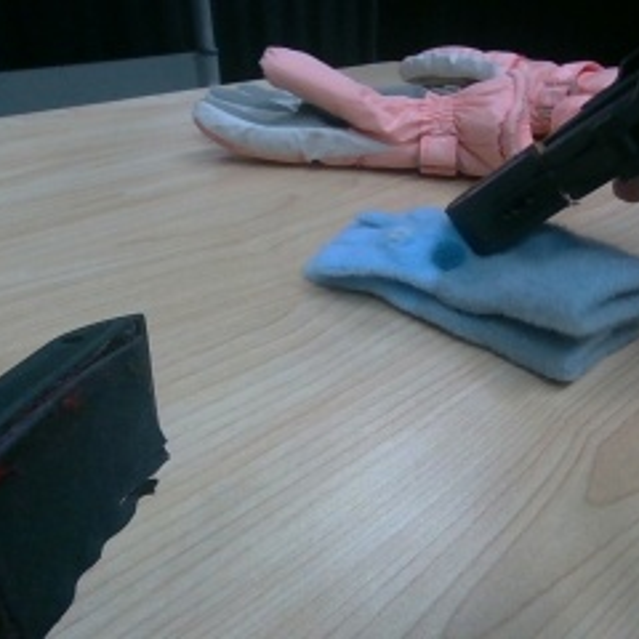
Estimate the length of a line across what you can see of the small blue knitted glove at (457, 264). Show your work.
Actual size: about 12.6 cm
Opposite edges: (354, 224), (637, 335)
Size in pixels = sqrt((637 - 354)^2 + (335 - 224)^2) = 304 px
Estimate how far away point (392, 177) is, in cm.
35.3
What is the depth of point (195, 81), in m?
1.47
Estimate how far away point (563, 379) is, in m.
0.20
